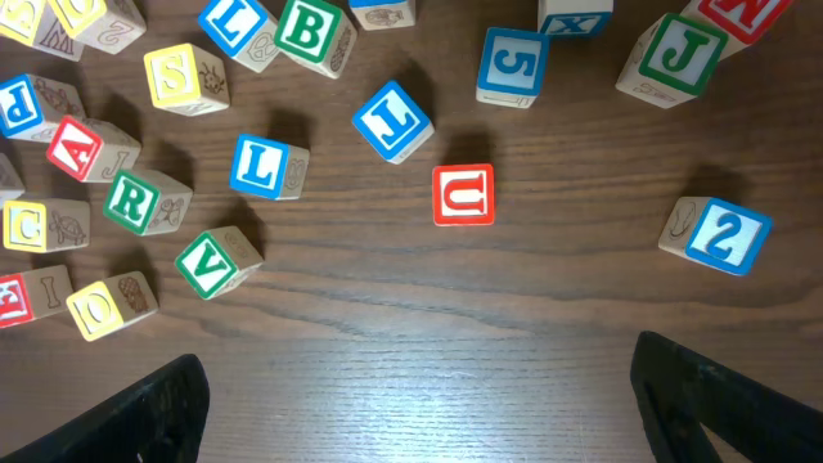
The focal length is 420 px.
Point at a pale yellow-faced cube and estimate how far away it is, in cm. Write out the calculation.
Position in the image: (184, 70)
Edges: (151, 89), (223, 72)
Size in the image = √((223 - 151)² + (89 - 72)²) = 74 px
True size ≈ 4.0 cm
Distance = focal length × true size / size in the image = 420 × 4.0 / 74 = 22.7 cm
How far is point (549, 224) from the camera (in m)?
0.233
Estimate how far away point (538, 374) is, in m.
0.241
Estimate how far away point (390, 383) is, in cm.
25.5
